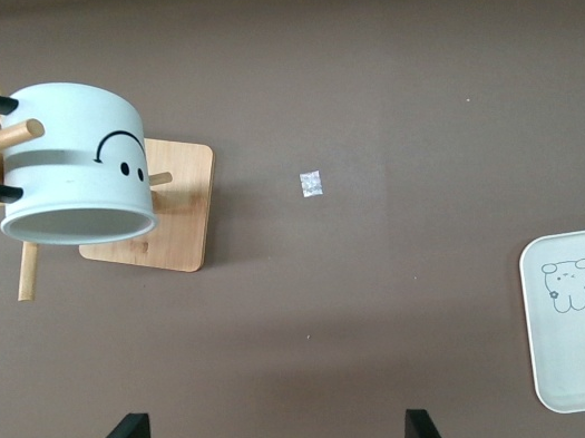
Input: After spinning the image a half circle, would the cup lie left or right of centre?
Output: right
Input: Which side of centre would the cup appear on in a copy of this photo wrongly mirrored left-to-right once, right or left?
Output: right
